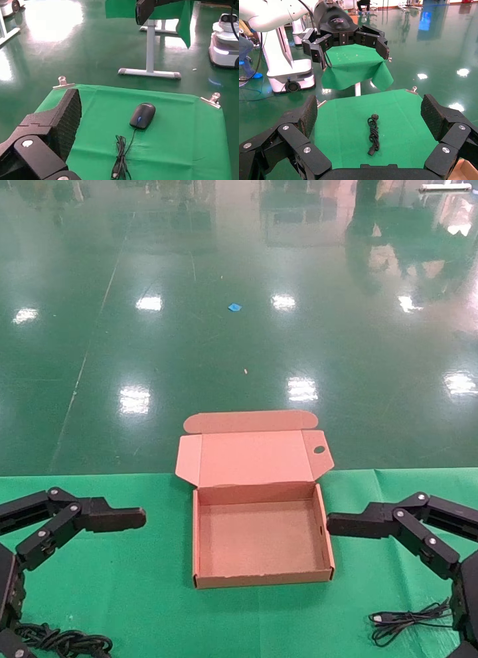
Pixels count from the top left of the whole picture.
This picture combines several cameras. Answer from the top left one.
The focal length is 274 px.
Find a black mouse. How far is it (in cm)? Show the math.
Position in the image: (142, 115)
Endpoints: (133, 111), (151, 120)
Size in the image = √((151 - 133)² + (120 - 111)²) = 20 px
True size ≈ 6.0 cm
Distance from the camera = focal length · true size / size in the image = 274 · 6.0 / 20 = 82.2 cm
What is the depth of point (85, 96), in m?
0.900
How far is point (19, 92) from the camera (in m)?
2.059
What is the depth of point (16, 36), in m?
2.832
